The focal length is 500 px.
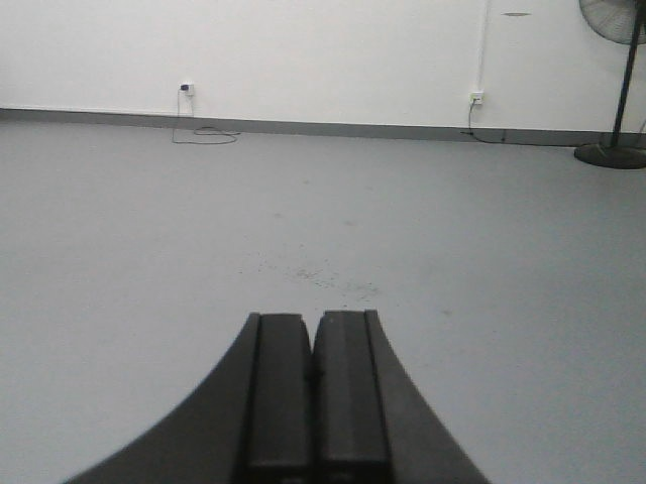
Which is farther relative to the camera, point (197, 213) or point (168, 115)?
point (168, 115)

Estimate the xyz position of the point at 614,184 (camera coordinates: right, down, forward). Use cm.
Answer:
(155.9, -18.5, 257.0)

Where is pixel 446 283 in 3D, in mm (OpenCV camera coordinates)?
(483, 226, 1763)

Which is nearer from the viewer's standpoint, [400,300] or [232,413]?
[232,413]

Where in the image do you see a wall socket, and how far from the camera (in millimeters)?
[186,89], 3651 millimeters

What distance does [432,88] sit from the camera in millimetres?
3223

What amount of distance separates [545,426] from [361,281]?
29.60 inches

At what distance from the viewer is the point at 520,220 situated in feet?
7.242

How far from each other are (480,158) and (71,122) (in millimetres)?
3145

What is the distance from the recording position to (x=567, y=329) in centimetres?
151.8

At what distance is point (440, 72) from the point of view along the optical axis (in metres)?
3.173

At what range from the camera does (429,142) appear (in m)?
3.310

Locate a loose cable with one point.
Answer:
[202,136]

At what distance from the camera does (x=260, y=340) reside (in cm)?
13.1

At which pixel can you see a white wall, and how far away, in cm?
(333, 50), 327.6 cm

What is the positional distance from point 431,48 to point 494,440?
254.5 centimetres

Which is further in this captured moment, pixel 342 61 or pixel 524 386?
pixel 342 61

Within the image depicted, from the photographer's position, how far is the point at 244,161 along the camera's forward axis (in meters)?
3.058

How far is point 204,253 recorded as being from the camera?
2009mm

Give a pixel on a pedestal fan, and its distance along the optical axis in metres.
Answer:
(613,153), 2.871 metres

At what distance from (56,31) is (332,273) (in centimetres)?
314.1
